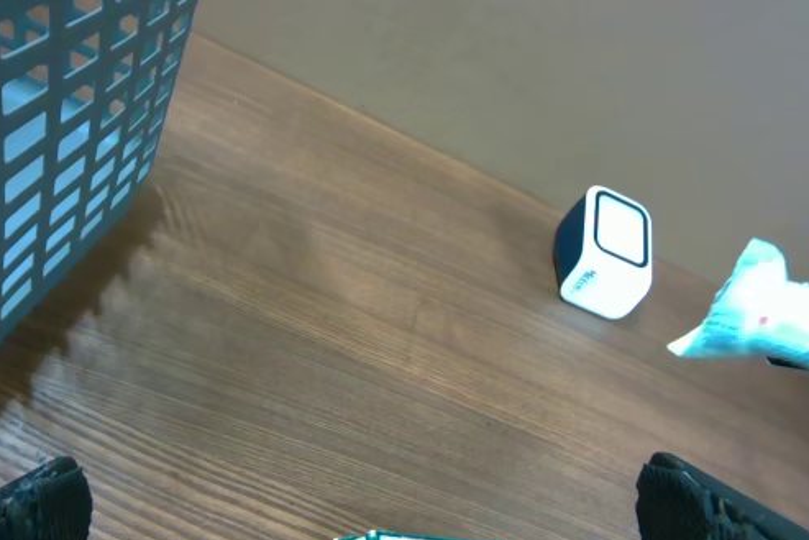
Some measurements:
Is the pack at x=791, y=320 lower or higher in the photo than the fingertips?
higher
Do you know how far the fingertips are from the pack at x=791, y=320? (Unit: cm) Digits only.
30
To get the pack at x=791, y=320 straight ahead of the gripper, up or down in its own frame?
down
